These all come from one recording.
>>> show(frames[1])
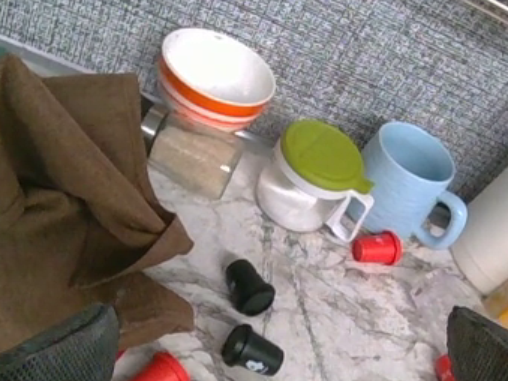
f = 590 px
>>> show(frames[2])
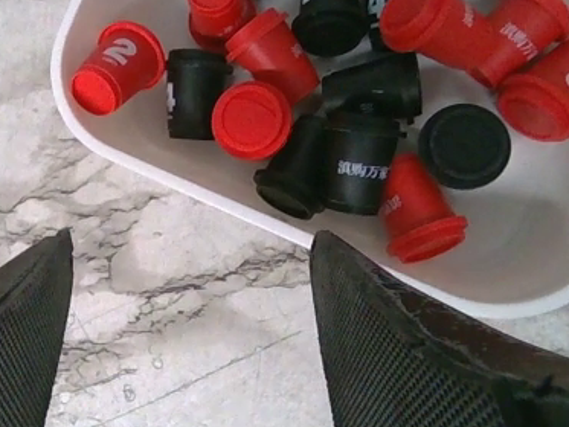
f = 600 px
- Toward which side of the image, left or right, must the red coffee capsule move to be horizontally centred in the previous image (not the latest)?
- Right.
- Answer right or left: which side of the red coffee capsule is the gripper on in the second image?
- Left.
